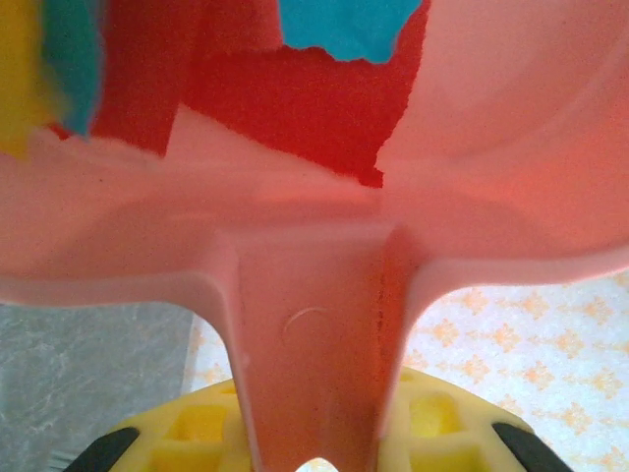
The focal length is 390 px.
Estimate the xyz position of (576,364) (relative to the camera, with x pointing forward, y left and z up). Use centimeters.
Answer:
(70.6, -49.2, -23.5)

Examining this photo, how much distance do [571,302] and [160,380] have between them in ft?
2.549

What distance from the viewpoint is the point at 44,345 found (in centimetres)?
41.3

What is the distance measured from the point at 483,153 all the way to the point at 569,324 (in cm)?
81.7

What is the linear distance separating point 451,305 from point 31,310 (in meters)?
0.696

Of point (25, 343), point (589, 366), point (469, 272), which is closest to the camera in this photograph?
point (469, 272)

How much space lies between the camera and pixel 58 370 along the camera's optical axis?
0.434 meters

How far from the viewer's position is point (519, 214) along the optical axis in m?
0.065

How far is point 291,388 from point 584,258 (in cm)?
5.0

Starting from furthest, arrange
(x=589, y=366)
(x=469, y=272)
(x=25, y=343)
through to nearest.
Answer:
1. (x=589, y=366)
2. (x=25, y=343)
3. (x=469, y=272)

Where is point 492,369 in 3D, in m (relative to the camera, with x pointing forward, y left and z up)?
(0.738, -0.352, -0.254)

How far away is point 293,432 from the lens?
7.2 centimetres

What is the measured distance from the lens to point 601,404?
0.682 meters

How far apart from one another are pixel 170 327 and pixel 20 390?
316 mm

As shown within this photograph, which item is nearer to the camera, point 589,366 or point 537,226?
point 537,226

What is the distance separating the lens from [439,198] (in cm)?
6.9

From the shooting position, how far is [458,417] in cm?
6.5

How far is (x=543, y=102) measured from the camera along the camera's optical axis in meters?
0.072

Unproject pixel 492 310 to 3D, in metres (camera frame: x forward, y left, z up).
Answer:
(0.764, -0.364, -0.146)

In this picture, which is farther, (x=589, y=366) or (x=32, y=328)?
(x=589, y=366)

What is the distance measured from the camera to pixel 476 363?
0.746m

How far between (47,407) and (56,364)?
0.046m

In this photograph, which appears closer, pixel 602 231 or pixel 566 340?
pixel 602 231
